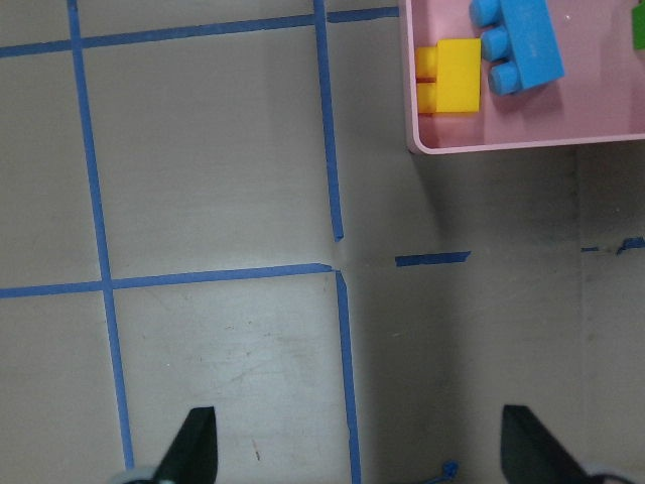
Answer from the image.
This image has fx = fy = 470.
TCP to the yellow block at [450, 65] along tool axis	0.279 meters
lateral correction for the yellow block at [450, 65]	0.101 meters to the right
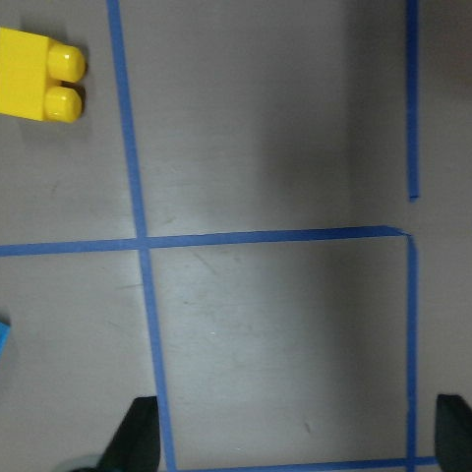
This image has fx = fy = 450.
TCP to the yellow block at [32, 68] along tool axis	0.208 meters
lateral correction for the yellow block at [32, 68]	0.191 meters to the left
